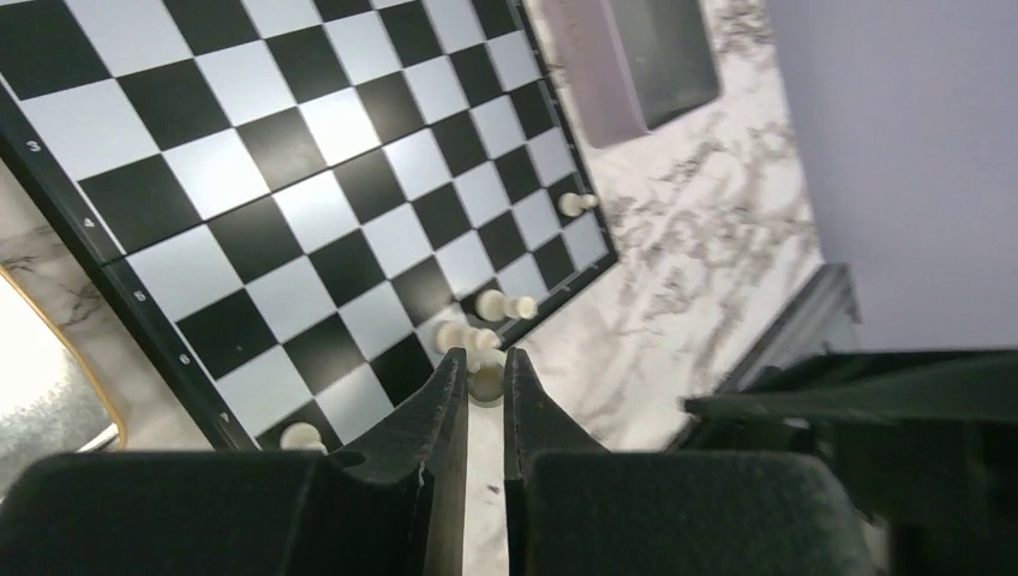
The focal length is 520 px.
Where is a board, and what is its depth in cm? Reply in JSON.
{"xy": [294, 162], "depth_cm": 24.9}
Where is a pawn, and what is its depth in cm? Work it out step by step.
Pixel: (574, 203)
Opposite edges: (558, 204), (598, 204)
Apparent size = 598 - 558 = 40 px
Physical size ≈ 2.7 cm
Distance from the camera = focal length × physical size / apparent size = 520 × 2.7 / 40 = 35.1 cm
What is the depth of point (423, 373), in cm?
29.3
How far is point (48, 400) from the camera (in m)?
0.21
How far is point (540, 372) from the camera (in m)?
0.37
